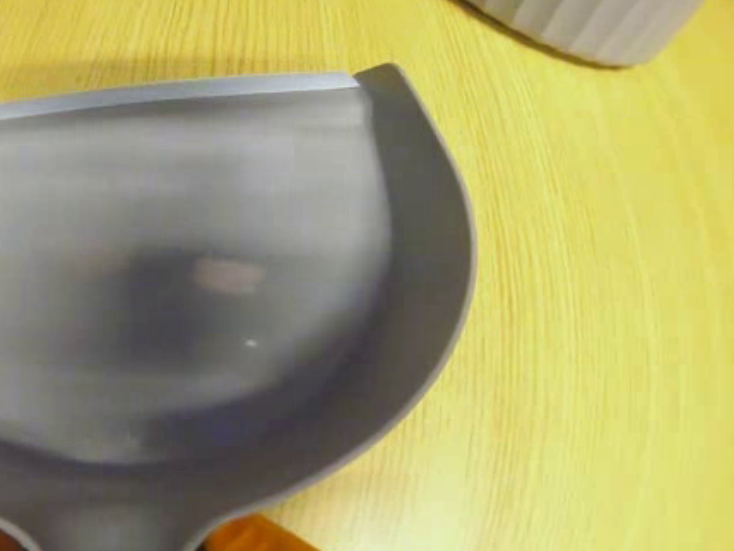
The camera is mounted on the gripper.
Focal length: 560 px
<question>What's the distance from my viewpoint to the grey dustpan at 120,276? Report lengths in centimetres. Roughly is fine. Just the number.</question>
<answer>15</answer>
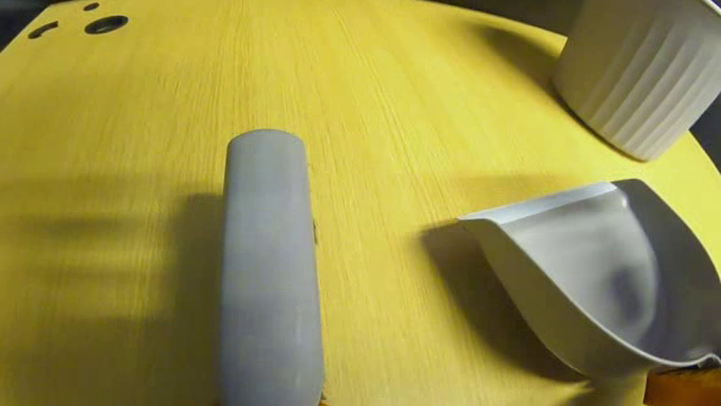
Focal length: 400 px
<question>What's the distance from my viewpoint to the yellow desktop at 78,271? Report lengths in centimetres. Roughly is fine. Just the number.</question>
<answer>17</answer>
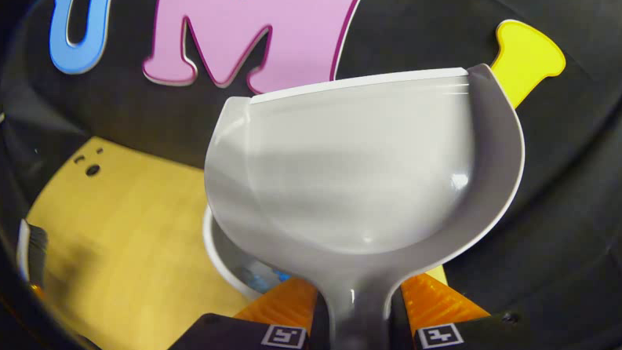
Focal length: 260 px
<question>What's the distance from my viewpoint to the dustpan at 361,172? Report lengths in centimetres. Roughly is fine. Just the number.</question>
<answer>16</answer>
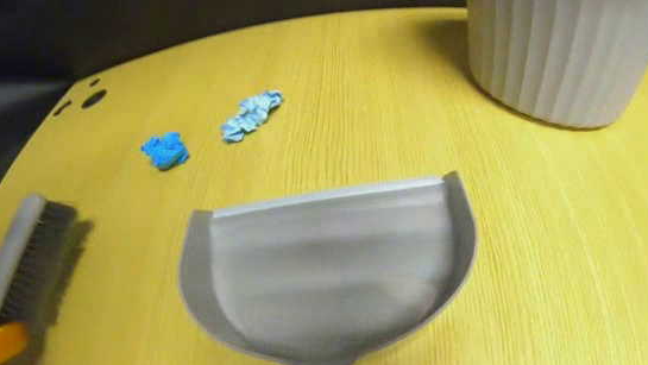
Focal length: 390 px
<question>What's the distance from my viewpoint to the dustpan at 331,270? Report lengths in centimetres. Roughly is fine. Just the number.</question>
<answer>25</answer>
